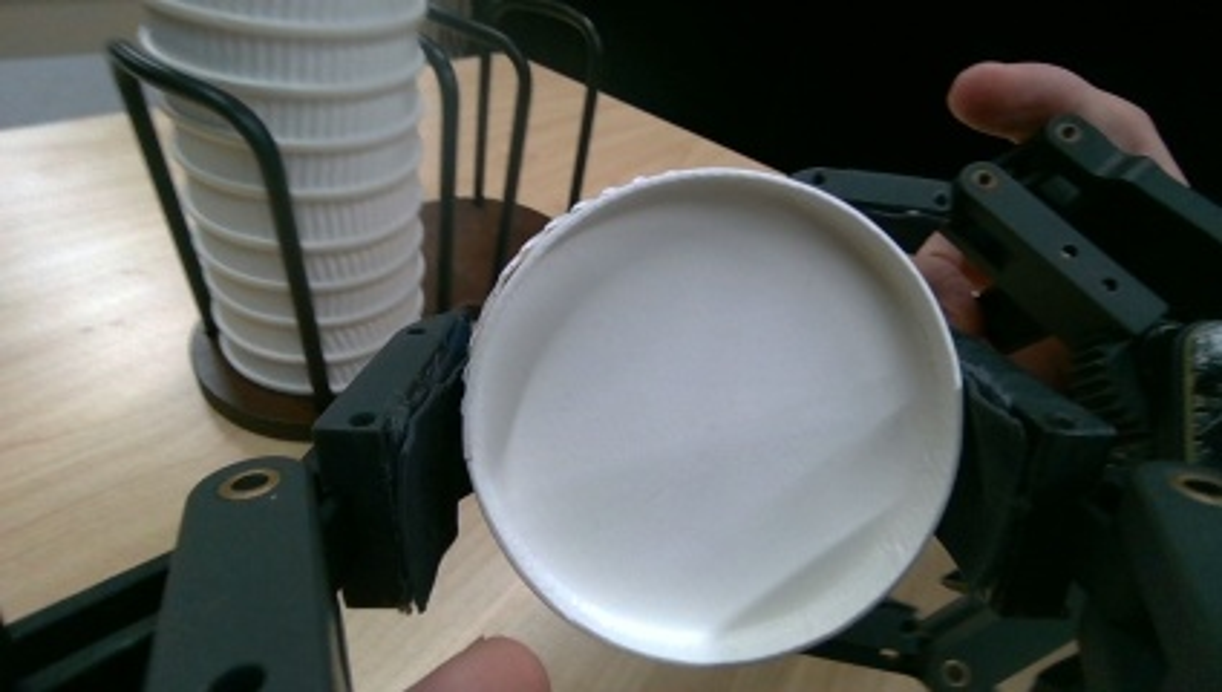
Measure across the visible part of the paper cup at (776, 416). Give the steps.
True size ≈ 6.7 cm
Opposite edges: (465, 416), (961, 416)
Size in the image = 961 - 465 = 496 px
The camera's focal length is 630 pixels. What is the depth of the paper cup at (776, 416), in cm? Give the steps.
Distance = focal length × true size / size in the image = 630 × 6.7 / 496 = 8.5 cm
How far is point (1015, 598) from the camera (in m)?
0.08
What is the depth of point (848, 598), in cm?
8.5
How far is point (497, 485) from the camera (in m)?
0.09
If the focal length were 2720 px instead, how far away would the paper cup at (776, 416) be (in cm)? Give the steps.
Distance = focal length × true size / size in the image = 2720 × 6.7 / 496 = 36.7 cm
